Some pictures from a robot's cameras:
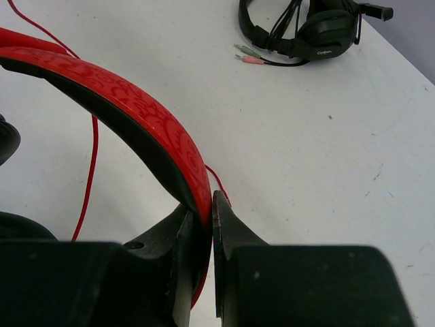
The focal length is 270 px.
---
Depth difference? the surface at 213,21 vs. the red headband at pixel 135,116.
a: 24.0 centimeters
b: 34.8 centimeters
b
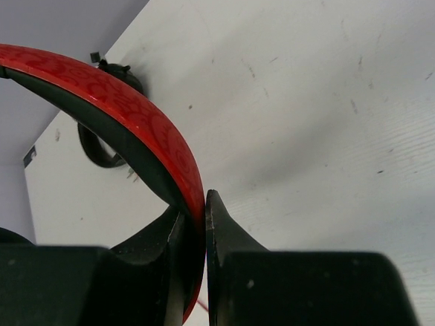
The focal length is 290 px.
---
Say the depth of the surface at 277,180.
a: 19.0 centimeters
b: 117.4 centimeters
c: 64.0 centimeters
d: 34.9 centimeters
d
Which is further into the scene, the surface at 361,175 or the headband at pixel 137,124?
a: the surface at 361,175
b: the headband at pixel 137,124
a
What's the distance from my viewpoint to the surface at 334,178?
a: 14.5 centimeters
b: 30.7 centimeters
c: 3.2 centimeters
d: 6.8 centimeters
b
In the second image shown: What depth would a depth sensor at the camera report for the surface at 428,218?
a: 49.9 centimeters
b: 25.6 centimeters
b
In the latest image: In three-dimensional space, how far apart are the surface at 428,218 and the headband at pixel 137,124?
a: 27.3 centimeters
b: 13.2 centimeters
a
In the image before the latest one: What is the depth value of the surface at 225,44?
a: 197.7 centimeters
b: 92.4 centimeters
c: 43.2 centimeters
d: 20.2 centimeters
c
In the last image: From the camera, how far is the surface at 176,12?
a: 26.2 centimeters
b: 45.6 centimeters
b
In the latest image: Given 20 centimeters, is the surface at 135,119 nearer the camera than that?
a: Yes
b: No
a
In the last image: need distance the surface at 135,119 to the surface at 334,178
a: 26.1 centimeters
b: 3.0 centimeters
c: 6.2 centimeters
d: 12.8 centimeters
a
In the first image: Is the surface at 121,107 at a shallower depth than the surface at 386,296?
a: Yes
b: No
b
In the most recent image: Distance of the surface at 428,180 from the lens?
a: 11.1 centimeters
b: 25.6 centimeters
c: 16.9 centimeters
b
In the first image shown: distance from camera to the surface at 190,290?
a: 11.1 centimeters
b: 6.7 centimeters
a
